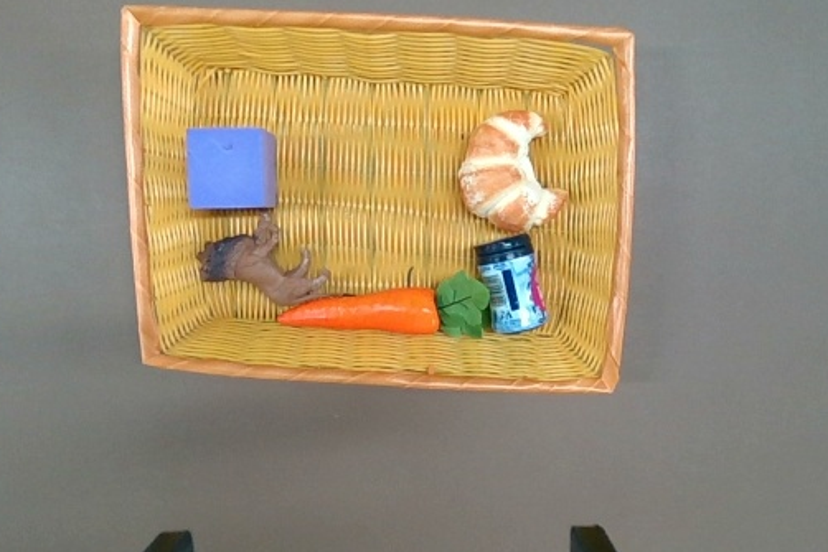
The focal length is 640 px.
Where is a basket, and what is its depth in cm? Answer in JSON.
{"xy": [370, 101], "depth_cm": 54.6}
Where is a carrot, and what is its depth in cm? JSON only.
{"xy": [403, 310], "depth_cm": 54.2}
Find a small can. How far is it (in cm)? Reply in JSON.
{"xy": [507, 261], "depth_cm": 52.4}
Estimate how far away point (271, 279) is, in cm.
54.7
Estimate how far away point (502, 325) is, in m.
0.530
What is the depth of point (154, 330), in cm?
51.5
